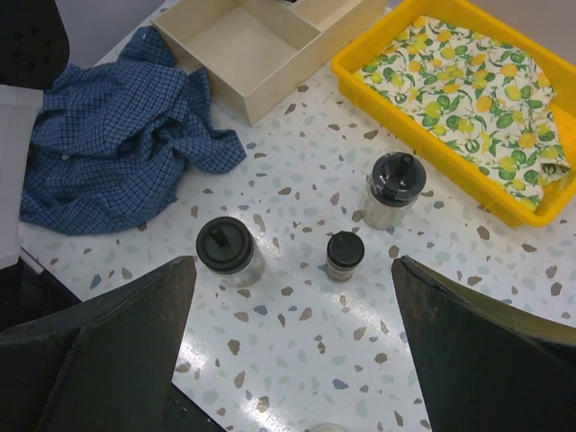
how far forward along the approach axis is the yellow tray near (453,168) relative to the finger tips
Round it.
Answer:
Still 0.29 m.
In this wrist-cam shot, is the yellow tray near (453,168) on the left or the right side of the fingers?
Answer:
I'd say right.
